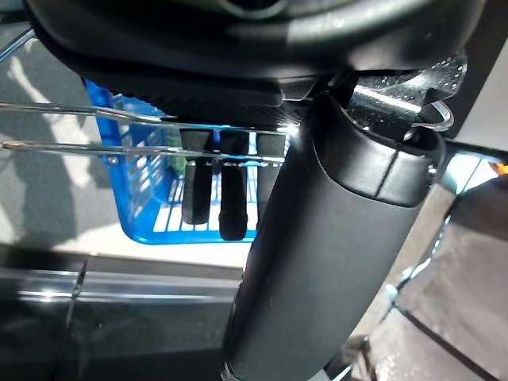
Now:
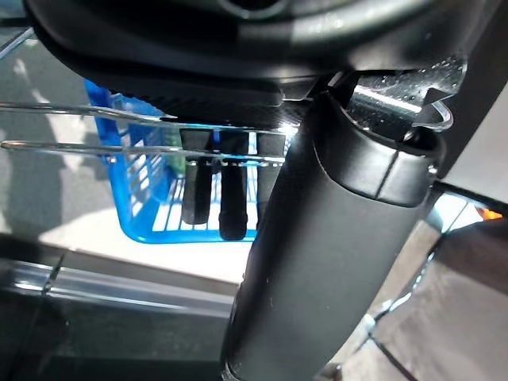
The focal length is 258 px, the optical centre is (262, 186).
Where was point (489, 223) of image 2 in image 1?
[504, 178]
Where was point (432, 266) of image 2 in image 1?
[450, 229]
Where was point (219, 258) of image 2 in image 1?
[237, 246]
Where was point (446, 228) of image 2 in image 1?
[461, 188]
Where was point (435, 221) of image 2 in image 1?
[449, 183]
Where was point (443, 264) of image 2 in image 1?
[460, 226]
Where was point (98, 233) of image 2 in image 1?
[116, 235]
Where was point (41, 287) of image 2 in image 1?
[70, 293]
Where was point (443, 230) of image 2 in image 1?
[458, 191]
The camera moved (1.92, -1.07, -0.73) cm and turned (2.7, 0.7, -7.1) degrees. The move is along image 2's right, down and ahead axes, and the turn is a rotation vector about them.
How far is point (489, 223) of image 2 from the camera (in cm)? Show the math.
Match in image 1: (504, 178)
Lens distortion: small
Without the rotation = (504, 178) rotated by (-2.7, -0.7, 7.1) degrees = (497, 220)
Shift in x = 497 − 489 = 8 px, too small to triangulate
Depth ≈ 80.9 cm
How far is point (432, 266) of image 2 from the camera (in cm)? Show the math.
Match in image 1: (450, 229)
Lens distortion: small
Without the rotation = (450, 229) rotated by (-2.7, -0.7, 7.1) degrees = (440, 264)
Shift in x = 440 − 432 = 8 px, too small to triangulate
Depth ≈ 89.9 cm
